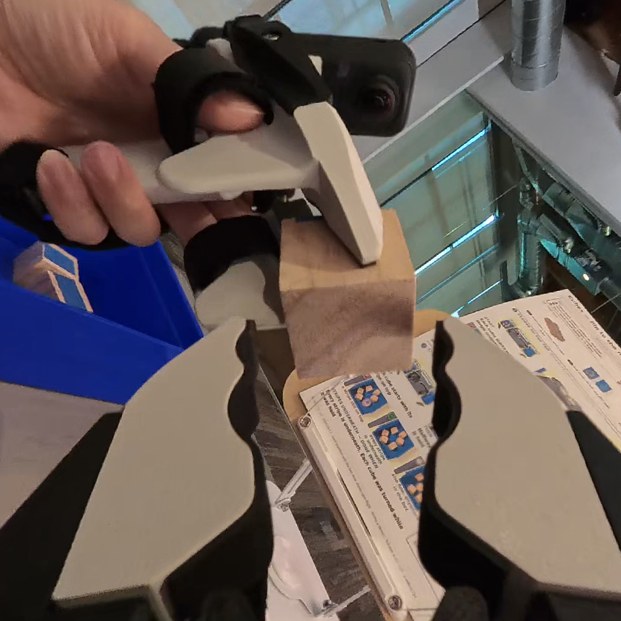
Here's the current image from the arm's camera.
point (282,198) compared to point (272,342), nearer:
point (282,198)
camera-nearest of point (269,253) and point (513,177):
point (269,253)
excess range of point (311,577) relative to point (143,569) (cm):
50.2
